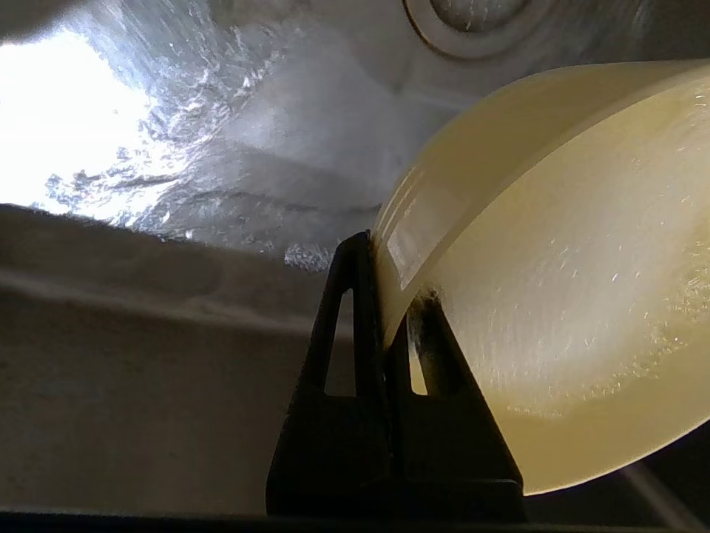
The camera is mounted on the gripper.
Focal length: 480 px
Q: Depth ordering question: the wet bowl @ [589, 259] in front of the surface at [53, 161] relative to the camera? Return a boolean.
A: true
